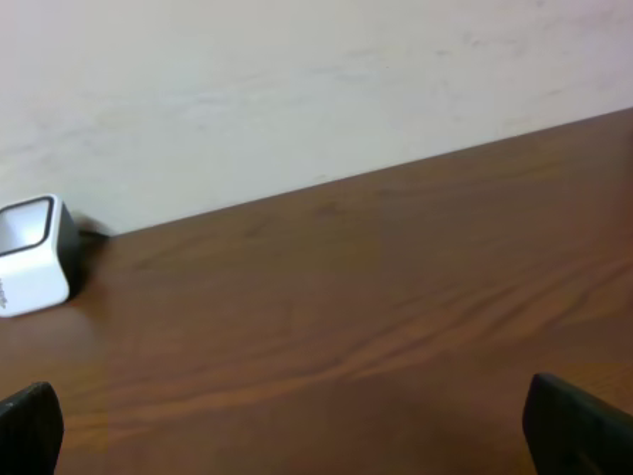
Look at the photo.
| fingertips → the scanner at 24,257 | 44.6 cm. |
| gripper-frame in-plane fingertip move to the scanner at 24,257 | Left by 26.2 cm, down by 12.2 cm. |
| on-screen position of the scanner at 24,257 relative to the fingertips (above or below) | Above. |
